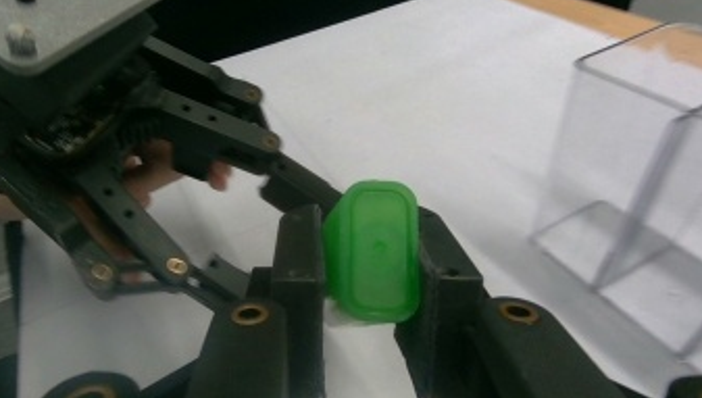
### What depth would a depth sensor at the camera report for the green cap seen at [373, 251] (centimeters)? A rough figure will do. Digits only.
9

### Now find how far the green cap seen at [373, 251] is from the spot at pixel [103, 115]. (in centimeters) A rough figure will do. Digits only.
12

### The spot at pixel [319, 94] closer than 20 cm to the lens? (Y/N)
N.

### Determine the distance from the spot at pixel [525, 215] to the spot at pixel [319, 94]. (in centimeters) A rough figure will do. Digits only.
20

